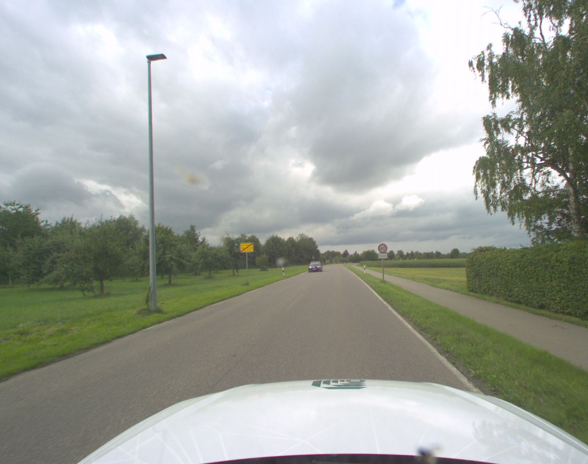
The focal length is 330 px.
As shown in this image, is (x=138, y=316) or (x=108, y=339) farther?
(x=138, y=316)

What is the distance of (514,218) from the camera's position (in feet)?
51.3

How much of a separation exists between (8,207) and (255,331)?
190 feet

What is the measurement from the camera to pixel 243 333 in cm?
686

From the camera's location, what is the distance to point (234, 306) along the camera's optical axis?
37.1 feet

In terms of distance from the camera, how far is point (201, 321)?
8659 mm

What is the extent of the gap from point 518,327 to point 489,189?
271 inches

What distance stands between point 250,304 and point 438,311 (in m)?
6.31

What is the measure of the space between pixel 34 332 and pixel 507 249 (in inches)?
667

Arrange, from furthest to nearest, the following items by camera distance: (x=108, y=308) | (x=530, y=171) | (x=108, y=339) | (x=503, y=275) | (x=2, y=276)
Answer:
(x=2, y=276)
(x=530, y=171)
(x=503, y=275)
(x=108, y=308)
(x=108, y=339)

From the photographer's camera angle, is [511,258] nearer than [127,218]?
Yes

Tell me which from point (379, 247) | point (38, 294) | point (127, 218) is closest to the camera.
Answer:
point (379, 247)

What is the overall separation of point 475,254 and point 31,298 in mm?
29318

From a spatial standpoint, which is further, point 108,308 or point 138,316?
point 108,308

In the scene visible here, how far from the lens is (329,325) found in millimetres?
7178

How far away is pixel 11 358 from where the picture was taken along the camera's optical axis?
6.27 m

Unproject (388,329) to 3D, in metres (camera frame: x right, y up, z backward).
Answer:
(2.04, -2.07, -6.64)

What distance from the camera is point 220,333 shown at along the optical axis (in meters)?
6.94

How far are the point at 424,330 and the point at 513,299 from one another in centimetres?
871

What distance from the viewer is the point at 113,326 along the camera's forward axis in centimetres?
904

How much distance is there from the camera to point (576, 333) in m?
7.33

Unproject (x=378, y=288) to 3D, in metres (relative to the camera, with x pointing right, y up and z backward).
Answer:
(4.06, -2.68, -14.95)

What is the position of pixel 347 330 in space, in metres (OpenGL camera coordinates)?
(1.15, -2.07, -6.65)
